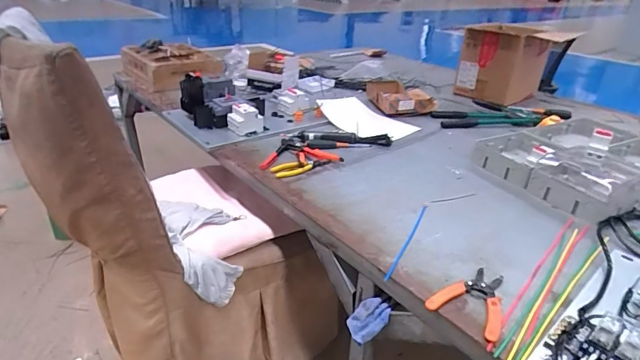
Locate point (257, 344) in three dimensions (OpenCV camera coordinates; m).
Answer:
(-0.177, 0.471, 1.158)

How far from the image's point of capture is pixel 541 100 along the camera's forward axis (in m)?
1.686

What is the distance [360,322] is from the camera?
2.334ft

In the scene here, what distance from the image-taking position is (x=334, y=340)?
1.263 meters

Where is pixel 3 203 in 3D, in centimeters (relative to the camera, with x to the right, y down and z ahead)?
(-136.3, 9.9, 174.7)

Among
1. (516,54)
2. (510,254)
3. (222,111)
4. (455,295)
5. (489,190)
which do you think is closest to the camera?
(455,295)

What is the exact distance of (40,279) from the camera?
1.431 meters

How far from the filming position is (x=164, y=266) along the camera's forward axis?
82.7 centimetres

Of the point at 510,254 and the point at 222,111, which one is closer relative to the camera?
the point at 510,254

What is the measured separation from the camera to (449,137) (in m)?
1.224

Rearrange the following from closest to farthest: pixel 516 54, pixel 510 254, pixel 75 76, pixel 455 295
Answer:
pixel 75 76 → pixel 455 295 → pixel 510 254 → pixel 516 54

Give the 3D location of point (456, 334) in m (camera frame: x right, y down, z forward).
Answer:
(0.201, 0.227, 0.597)

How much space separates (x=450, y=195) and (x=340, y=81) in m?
0.881

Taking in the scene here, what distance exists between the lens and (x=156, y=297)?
33.90 inches

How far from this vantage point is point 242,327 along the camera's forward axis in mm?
1016

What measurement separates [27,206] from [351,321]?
1683 millimetres

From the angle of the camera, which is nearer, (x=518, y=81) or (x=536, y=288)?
(x=536, y=288)

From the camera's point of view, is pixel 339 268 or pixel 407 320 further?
pixel 339 268

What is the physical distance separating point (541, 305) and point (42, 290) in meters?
1.511

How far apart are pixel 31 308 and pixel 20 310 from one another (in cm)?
3.9

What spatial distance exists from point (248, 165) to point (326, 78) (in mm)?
768

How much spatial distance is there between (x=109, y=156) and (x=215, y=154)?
39.9 centimetres

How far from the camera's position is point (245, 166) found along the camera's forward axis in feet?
3.167
